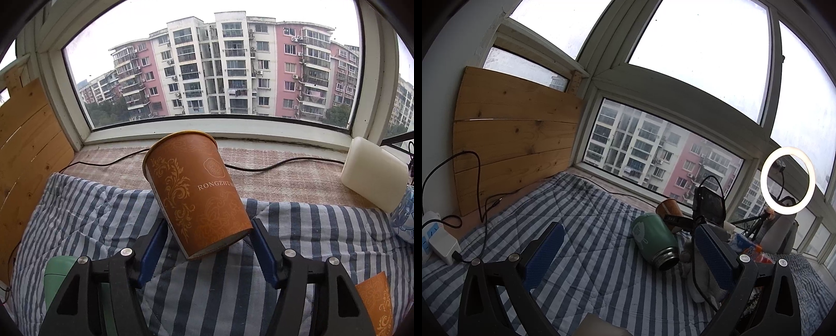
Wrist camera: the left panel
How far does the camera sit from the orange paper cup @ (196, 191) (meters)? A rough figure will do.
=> Approx. 0.10 m.
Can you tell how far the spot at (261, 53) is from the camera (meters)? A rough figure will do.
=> Approx. 0.19 m.
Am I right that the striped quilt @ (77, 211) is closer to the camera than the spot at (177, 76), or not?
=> Yes.
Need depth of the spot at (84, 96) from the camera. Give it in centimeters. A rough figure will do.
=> Approx. 30 cm.
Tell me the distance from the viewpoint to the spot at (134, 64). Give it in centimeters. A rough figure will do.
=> Approx. 24 cm.
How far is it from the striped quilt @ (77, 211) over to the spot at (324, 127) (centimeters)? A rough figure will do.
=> Approx. 42 cm.
